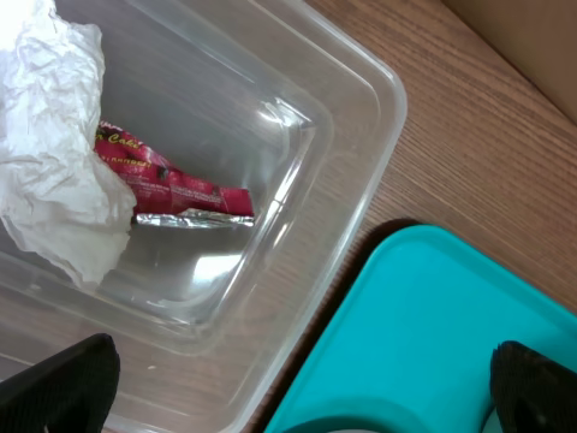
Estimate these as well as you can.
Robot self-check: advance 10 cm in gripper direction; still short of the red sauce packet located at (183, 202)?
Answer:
yes
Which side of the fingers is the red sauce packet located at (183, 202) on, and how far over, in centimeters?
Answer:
It comes to 6.8 cm to the left.
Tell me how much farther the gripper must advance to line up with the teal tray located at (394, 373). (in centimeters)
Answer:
15.4 cm along the approach axis.
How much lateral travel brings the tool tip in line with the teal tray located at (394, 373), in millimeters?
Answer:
Looks like 71 mm to the right.
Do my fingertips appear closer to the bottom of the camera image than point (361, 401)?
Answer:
No.
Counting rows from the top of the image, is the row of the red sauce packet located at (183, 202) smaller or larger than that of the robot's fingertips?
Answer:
The row number is smaller for the red sauce packet located at (183, 202).
